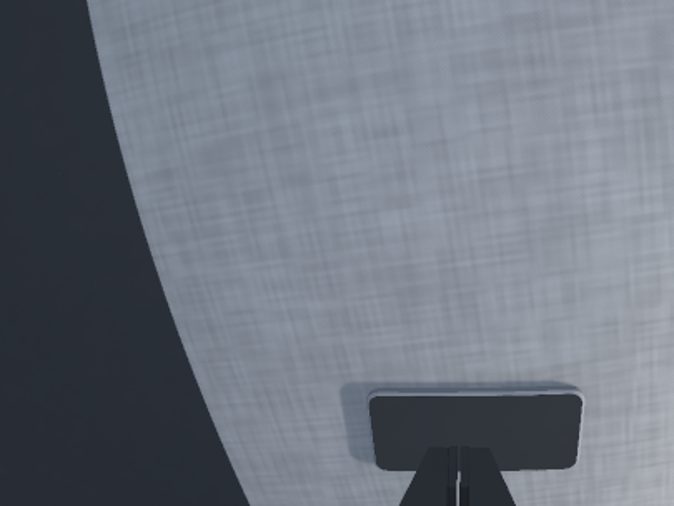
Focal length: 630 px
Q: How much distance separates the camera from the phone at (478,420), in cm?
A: Looks like 39.1 centimeters.
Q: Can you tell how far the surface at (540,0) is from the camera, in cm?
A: 29.6 centimeters.
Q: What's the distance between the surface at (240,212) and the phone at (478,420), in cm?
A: They're about 19.9 centimeters apart.
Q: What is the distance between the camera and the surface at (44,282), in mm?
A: The surface at (44,282) sits about 1405 millimeters away.
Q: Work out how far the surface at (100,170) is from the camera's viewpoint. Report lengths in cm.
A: I'd estimate 126.0 centimeters.
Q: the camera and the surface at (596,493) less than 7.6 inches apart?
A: no
